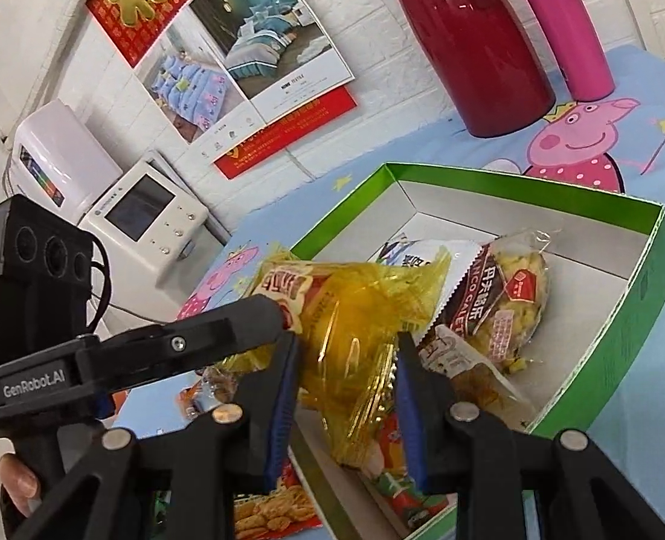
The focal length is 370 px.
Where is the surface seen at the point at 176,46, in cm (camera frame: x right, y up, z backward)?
(-31.3, 43.5, -58.9)

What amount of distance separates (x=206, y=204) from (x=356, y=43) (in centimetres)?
56.4

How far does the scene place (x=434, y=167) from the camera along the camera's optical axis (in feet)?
1.01

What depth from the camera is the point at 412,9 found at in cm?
38.1

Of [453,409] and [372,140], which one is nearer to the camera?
[453,409]

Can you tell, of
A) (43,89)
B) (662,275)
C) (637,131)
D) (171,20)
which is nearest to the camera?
(662,275)

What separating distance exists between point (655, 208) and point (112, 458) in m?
0.23

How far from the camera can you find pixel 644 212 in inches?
5.50

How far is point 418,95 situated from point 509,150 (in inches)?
9.91

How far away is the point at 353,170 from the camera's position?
0.66 meters

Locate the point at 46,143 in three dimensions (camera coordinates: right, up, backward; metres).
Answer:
(-0.680, 0.286, -0.647)

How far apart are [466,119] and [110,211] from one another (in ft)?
2.47

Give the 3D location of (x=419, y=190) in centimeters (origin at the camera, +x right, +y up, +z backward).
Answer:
(8.9, 8.1, -36.7)

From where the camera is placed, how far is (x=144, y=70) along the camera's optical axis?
65.0 centimetres

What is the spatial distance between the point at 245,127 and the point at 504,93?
0.49 m

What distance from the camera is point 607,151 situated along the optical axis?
0.27 m

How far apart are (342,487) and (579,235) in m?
0.21

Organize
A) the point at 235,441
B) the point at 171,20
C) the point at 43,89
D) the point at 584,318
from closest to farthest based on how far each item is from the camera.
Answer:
the point at 235,441 → the point at 584,318 → the point at 171,20 → the point at 43,89

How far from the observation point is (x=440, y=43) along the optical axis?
0.39 metres

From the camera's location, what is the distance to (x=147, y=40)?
596mm

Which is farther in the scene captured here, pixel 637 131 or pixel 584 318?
pixel 637 131

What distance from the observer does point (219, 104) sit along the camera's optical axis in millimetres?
663

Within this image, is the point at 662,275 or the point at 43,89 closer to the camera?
the point at 662,275
